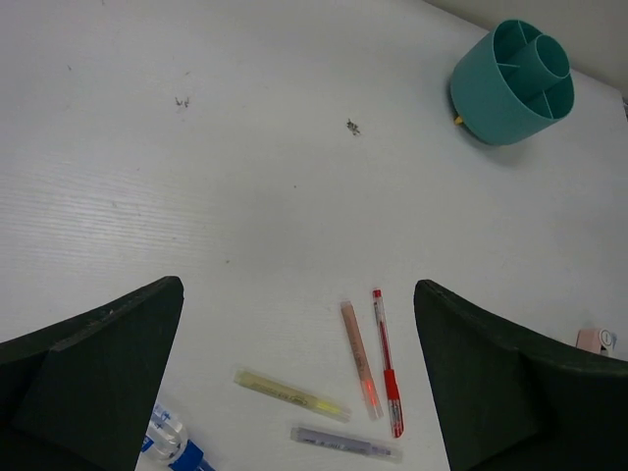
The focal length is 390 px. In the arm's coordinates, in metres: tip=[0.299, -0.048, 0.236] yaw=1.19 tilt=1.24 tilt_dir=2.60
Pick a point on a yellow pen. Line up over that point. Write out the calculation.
Yellow pen: at (324, 406)
Going straight down, the gripper lands at: (203, 331)
Error right in the picture: about 0.116 m
Error up in the picture: about -0.066 m
Picture right, in the arm's axes = (cos(yaw), sin(yaw)) = (cos(1.19), sin(1.19)) = (0.372, 0.928)
Picture up, in the arm's axes = (-sin(yaw), cos(yaw)) = (-0.928, 0.372)
Move = error right * picture right + error up * picture up = 0.116 * (0.372, 0.928) + (-0.066) * (-0.928, 0.372) = (0.104, 0.083) m
Goal = tip + move = (0.299, -0.048) + (0.104, 0.083) = (0.403, 0.035) m
Distance to move = sqrt(0.104^2 + 0.083^2) = 0.133 m
Already lined up (within 0.02 m)? 0.133 >= 0.02, so no
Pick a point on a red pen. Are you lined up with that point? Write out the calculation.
Red pen: at (378, 303)
Going straight down, the gripper lands at: (203, 331)
Error right in the picture: about 0.182 m
Error up in the picture: about 0.036 m
Picture right, in the arm's axes = (cos(yaw), sin(yaw)) = (cos(1.19), sin(1.19)) = (0.372, 0.928)
Picture up, in the arm's axes = (-sin(yaw), cos(yaw)) = (-0.928, 0.372)
Move = error right * picture right + error up * picture up = 0.182 * (0.372, 0.928) + 0.036 * (-0.928, 0.372) = (0.034, 0.182) m
Goal = tip + move = (0.299, -0.048) + (0.034, 0.182) = (0.333, 0.134) m
Distance to move = sqrt(0.034^2 + 0.182^2) = 0.185 m
Lined up (within 0.02 m)? 0.185 >= 0.02, so no
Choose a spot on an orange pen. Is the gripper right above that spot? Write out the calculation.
Orange pen: at (367, 383)
Going straight down, the gripper lands at: (203, 331)
Error right in the picture: about 0.165 m
Error up in the picture: about -0.045 m
Picture right, in the arm's axes = (cos(yaw), sin(yaw)) = (cos(1.19), sin(1.19)) = (0.372, 0.928)
Picture up, in the arm's axes = (-sin(yaw), cos(yaw)) = (-0.928, 0.372)
Move = error right * picture right + error up * picture up = 0.165 * (0.372, 0.928) + (-0.045) * (-0.928, 0.372) = (0.103, 0.136) m
Goal = tip + move = (0.299, -0.048) + (0.103, 0.136) = (0.402, 0.088) m
Distance to move = sqrt(0.103^2 + 0.136^2) = 0.171 m
Lined up (within 0.02 m)? 0.171 >= 0.02, so no
